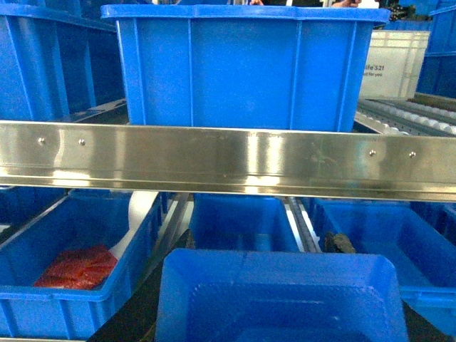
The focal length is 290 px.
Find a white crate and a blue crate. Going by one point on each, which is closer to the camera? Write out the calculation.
White crate: at (396, 51), depth ≈ 97.0 cm
Blue crate: at (246, 67), depth ≈ 36.2 cm
Compare the depths: 36.2 < 97.0
Closer to the camera: blue crate
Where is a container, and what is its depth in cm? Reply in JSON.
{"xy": [60, 60], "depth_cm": 42.1}
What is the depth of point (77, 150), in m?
0.392
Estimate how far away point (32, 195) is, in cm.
115.6
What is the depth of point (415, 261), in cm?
97.8
